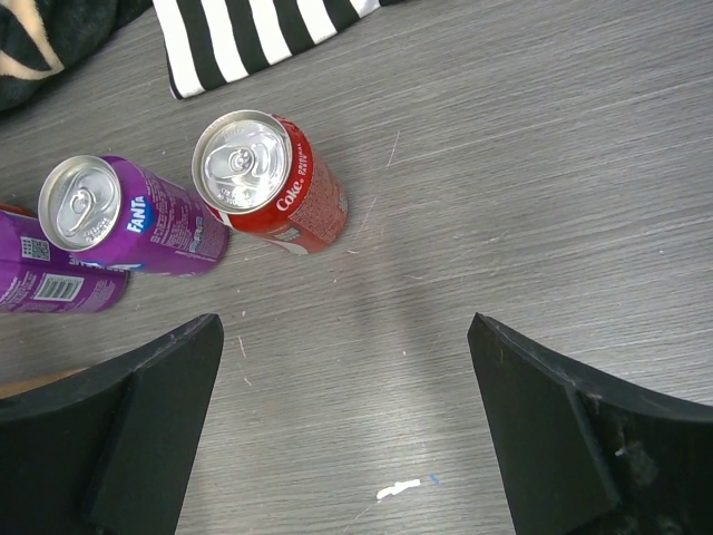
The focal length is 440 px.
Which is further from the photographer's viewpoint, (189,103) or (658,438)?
(189,103)

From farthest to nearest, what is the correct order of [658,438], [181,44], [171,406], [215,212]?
[181,44], [215,212], [171,406], [658,438]

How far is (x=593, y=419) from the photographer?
74 mm

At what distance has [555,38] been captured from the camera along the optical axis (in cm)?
30.4

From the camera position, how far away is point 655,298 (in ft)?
0.902

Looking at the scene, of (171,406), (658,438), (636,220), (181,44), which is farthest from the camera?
(181,44)

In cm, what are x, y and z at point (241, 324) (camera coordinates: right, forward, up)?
(-8.3, 33.3, -4.0)

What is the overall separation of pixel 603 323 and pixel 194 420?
25.9 centimetres

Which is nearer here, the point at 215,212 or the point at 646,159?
the point at 215,212

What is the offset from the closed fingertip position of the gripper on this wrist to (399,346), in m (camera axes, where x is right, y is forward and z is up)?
(0.036, 0.157, -0.033)

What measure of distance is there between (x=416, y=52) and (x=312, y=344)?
0.229 m

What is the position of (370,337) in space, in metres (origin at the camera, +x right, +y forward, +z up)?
(0.014, 0.311, -0.046)

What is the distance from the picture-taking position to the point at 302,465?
12.29 inches

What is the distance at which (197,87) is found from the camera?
0.346 meters

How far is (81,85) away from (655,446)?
472mm

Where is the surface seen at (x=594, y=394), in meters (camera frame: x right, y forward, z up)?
(0.045, 0.080, -0.022)

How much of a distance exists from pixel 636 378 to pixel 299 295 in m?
0.230

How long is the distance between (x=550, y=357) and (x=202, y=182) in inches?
7.21

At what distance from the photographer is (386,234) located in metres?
0.316

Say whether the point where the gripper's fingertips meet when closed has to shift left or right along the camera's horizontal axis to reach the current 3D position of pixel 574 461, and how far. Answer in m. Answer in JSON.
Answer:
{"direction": "right", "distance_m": 0.044}

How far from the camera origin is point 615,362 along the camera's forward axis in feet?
0.906

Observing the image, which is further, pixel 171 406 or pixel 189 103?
pixel 189 103

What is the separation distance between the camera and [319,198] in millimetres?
246

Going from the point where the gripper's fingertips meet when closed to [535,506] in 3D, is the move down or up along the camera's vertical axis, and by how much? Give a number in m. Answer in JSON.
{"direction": "down", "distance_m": 0.035}

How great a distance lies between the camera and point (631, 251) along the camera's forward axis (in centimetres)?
28.1

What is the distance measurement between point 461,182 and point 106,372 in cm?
26.5

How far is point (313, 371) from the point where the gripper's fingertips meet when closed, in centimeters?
17.8
